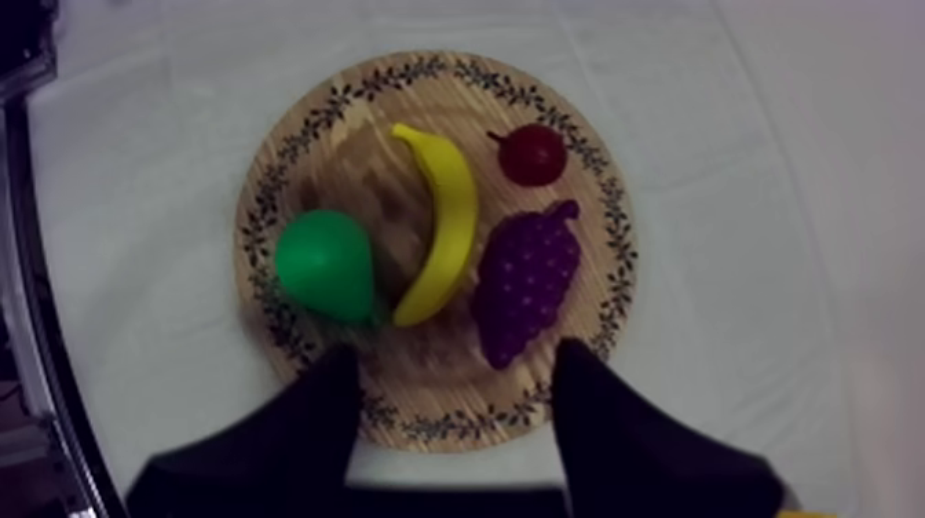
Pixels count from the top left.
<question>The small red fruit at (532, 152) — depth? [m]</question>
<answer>Approximately 0.379m</answer>
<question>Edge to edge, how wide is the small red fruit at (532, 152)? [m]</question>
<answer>Approximately 0.050m</answer>
